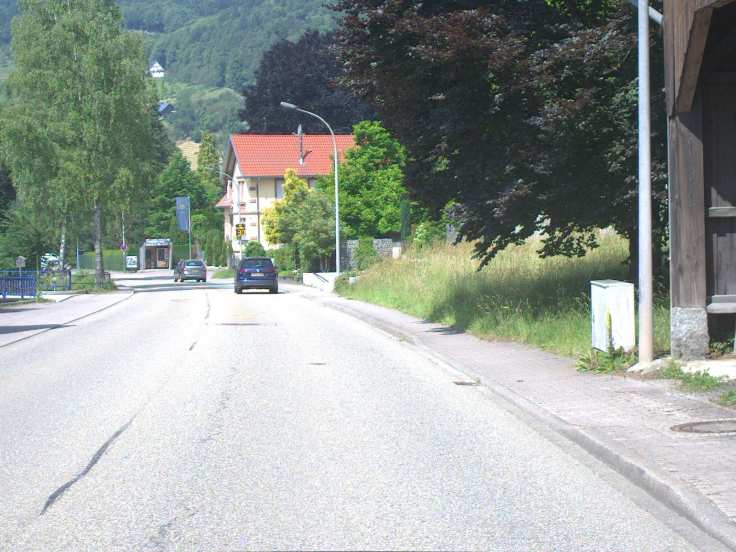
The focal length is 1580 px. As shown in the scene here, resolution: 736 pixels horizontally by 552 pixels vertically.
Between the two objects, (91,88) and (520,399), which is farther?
(91,88)

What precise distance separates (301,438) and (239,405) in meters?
2.67

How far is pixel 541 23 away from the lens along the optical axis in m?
24.1

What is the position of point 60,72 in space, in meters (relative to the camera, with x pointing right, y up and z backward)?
(-15.01, 9.83, -76.53)

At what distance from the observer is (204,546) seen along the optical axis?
8.12 metres

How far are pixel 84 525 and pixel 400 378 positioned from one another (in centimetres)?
1043

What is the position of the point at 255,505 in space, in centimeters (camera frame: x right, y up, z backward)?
(-68, -137, -948)

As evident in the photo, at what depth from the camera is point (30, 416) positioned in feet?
48.0

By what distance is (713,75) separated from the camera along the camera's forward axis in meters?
16.8

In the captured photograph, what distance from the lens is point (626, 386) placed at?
54.1 ft

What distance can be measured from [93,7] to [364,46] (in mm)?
52398

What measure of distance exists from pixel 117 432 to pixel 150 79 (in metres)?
63.7

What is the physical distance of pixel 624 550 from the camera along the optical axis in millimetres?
8193

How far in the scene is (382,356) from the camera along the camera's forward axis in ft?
75.6

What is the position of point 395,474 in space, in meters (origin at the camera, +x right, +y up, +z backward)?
(0.19, -1.34, -10.74)

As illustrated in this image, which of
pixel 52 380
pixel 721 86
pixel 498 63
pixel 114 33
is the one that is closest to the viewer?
pixel 721 86

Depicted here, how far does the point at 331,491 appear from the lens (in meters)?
9.90

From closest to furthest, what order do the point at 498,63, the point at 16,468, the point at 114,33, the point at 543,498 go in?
the point at 543,498 < the point at 16,468 < the point at 498,63 < the point at 114,33

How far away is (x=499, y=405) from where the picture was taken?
15811 millimetres

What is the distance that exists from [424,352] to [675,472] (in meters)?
14.0

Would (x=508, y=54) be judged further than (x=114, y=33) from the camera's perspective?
No

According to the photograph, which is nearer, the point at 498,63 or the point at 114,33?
the point at 498,63

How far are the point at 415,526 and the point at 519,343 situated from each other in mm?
15483
